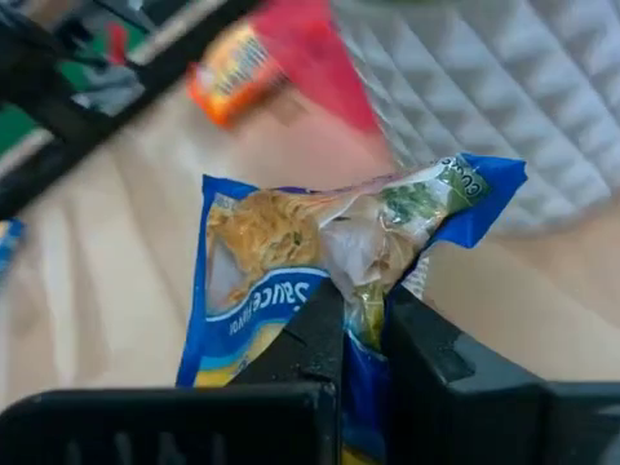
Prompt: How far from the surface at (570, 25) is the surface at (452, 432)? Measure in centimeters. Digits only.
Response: 12.4

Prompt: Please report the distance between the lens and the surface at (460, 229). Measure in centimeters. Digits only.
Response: 10.7

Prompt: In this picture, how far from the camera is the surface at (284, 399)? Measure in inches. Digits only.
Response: 1.4

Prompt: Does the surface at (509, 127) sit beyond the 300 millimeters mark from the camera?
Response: No.

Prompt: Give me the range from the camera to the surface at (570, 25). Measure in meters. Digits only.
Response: 0.120

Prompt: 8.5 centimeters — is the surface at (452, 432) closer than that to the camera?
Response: Yes.

